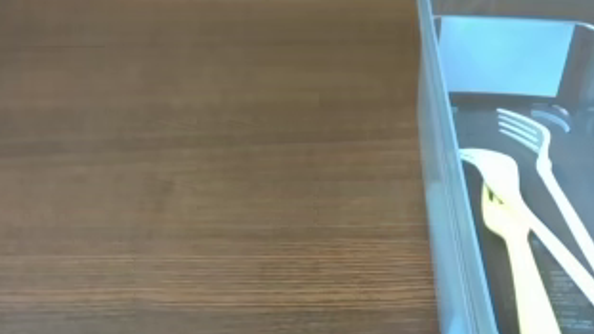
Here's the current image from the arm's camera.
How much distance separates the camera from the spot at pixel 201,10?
57.9 cm
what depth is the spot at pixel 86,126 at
43.5 cm
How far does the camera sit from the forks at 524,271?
30.4 cm
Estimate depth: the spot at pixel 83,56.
51.6 cm
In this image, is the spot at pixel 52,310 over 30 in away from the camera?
no
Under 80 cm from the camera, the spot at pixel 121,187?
yes
